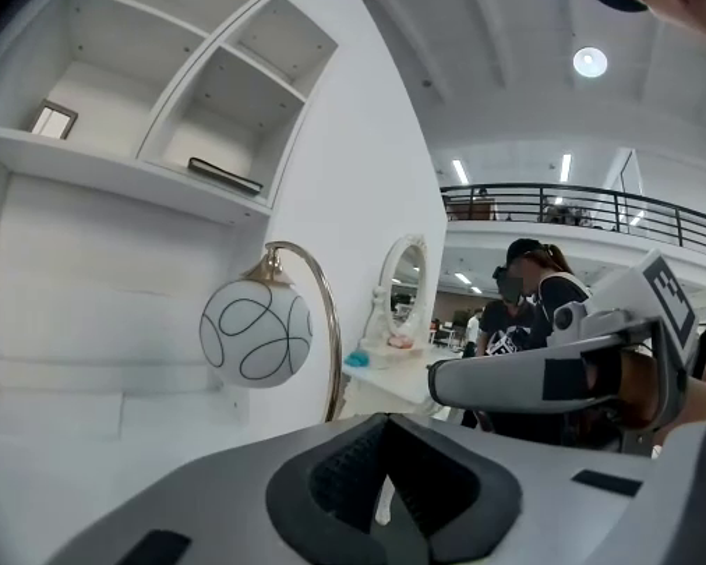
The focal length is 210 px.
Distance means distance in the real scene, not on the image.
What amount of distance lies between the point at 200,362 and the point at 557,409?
765 mm

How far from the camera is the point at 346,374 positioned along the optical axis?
3.346 feet

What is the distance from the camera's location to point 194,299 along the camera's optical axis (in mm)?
552

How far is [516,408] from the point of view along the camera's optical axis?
0.062 m

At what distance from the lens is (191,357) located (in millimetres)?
537

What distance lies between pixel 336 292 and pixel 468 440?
925mm

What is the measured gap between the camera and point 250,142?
618 mm

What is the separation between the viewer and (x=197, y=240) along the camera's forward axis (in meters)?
0.554

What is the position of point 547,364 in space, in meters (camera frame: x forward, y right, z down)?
(0.061, 0.081, 0.033)

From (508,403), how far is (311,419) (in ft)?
3.596

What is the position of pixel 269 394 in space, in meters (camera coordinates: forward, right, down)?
(0.750, -0.341, 0.430)

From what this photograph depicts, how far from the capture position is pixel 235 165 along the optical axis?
1.967ft

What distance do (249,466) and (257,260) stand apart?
0.470 metres

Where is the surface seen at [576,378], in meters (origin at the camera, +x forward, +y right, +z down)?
(0.051, 0.090, 0.037)

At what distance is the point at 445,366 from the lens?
3.41 inches

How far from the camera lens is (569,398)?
0.164ft
